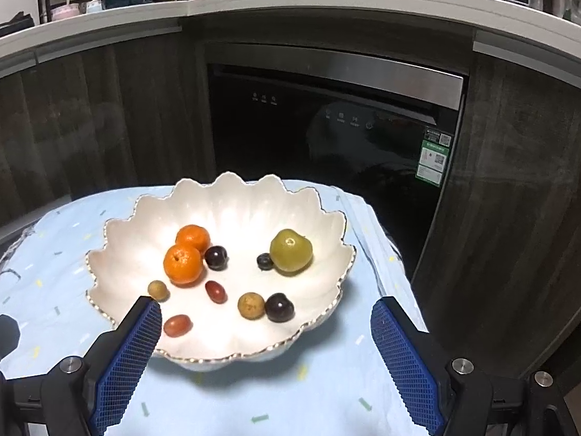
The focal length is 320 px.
**Does reaching the built-in dishwasher with the camera take a longer move than reaching the dark cherry-like fruit at (280, 310)?**
yes

**Treating the picture as a map oriented with north at the top, which is further south: the built-in dishwasher or the dark cherry-like fruit at (280, 310)?**
the dark cherry-like fruit

**A horizontal line sweeps up the photo from the bottom edge. Which of the green fruit at (291, 252) or the built-in dishwasher does it touch first?**
the green fruit

